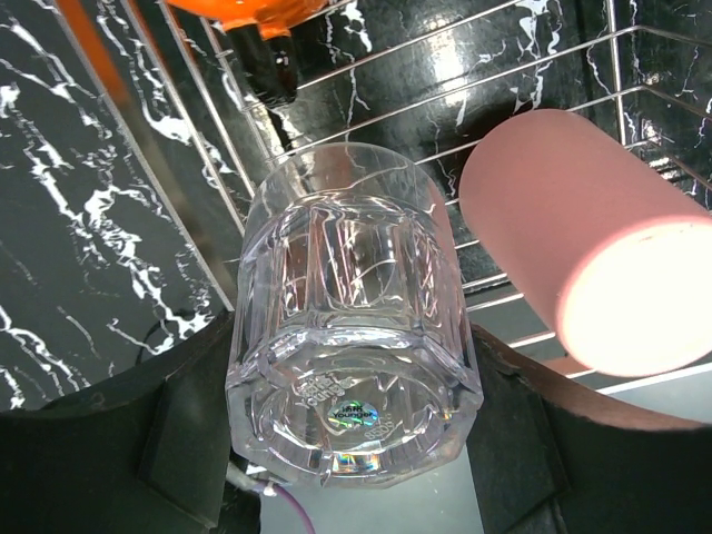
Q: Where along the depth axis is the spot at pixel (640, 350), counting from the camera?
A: roughly 0.144 m
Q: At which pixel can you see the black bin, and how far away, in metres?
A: No black bin in view, so I can't say.
